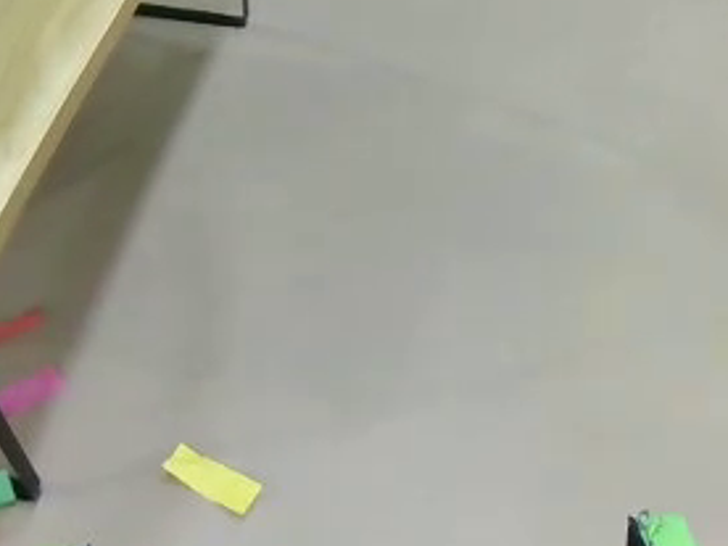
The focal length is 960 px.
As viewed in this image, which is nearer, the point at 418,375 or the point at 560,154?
the point at 418,375

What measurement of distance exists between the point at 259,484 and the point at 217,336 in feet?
0.32

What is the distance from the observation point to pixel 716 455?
51.3cm

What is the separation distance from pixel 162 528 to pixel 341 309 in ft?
0.55

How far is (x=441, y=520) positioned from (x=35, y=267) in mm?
290

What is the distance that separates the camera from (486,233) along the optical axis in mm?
600

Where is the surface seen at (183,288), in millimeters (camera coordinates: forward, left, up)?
(565, 107, -9)

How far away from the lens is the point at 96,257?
578 mm

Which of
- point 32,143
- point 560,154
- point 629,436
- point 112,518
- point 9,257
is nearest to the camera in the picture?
point 32,143

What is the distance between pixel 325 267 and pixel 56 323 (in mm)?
165

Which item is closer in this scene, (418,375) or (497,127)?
(418,375)

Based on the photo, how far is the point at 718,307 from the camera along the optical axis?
57.4cm

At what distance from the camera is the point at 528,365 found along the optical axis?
544 millimetres

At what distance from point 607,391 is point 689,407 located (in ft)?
0.16

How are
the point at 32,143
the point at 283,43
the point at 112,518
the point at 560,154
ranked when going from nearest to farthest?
the point at 32,143, the point at 112,518, the point at 560,154, the point at 283,43

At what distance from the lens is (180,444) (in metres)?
0.50

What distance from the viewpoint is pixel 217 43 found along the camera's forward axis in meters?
0.70

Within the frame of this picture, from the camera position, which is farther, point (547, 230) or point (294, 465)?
point (547, 230)

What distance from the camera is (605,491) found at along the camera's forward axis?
49.7cm

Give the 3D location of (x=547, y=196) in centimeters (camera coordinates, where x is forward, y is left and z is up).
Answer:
(62.1, -12.0, 5.0)

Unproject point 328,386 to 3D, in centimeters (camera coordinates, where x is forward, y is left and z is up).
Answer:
(52.9, 1.9, -6.3)

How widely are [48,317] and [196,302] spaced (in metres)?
0.09

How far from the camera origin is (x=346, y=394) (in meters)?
0.53
